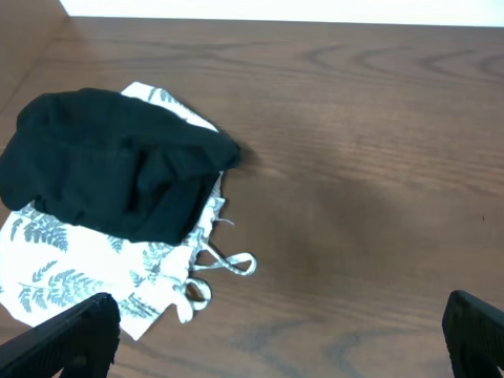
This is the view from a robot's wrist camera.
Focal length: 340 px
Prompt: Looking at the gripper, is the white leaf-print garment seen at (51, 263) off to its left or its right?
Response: Left, I think.

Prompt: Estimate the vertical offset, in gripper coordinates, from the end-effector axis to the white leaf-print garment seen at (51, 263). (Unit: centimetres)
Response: The gripper's vertical error to the white leaf-print garment seen at (51, 263), expressed in its own frame, is 15.9 centimetres down.

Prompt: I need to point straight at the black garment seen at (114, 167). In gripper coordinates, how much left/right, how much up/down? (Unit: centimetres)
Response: Aligning the claw with the black garment seen at (114, 167) in gripper coordinates takes 15.8 centimetres left and 5.6 centimetres down.

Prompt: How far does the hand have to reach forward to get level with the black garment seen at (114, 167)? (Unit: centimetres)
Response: Still 24.0 centimetres.

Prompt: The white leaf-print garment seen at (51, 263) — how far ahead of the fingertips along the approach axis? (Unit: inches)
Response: Approximately 8.6 inches.

